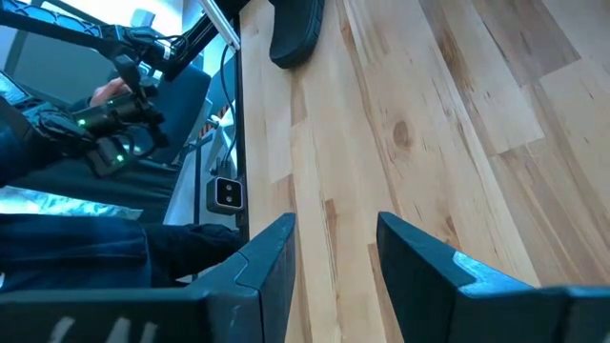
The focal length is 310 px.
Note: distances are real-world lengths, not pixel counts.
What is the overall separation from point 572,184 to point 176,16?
13.558ft

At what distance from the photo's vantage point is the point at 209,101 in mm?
1571

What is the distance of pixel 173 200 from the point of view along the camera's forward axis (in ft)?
7.661

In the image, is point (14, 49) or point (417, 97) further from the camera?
point (14, 49)

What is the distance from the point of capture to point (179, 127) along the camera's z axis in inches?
58.36

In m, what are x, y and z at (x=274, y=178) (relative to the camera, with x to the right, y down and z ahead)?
(-0.051, 0.010, 0.437)

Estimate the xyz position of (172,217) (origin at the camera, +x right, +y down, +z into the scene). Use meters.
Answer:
(-1.017, 0.340, 2.281)

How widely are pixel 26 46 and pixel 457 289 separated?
194.7 cm

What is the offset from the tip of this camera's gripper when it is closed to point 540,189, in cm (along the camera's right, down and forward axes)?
(16.8, -0.5, 12.7)

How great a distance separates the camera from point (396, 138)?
1.080 ft

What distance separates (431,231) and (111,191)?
7.482 feet

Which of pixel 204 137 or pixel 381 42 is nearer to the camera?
pixel 381 42

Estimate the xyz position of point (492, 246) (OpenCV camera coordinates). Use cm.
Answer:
(14.7, 6.0, 24.7)

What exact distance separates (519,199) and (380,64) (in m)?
0.212

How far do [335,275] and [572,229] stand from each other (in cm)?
21.1

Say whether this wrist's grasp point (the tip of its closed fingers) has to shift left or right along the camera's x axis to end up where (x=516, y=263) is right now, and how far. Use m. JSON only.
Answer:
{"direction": "right", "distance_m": 0.147}

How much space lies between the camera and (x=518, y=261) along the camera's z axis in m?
0.233

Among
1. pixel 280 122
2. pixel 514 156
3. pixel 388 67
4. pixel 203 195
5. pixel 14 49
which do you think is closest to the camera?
pixel 514 156

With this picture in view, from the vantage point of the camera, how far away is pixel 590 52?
23.7 cm

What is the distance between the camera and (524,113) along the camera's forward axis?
0.256m

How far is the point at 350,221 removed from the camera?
34.0cm

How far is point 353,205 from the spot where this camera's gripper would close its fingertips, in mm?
237

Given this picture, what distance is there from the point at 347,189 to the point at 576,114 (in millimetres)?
210

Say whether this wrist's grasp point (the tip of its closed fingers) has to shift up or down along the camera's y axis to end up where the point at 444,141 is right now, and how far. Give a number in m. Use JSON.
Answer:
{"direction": "up", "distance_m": 0.048}

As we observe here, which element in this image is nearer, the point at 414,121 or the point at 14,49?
the point at 414,121

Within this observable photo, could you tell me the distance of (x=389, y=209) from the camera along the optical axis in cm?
31.3

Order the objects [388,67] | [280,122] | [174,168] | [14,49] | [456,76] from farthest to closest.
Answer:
[174,168] → [14,49] → [280,122] → [388,67] → [456,76]
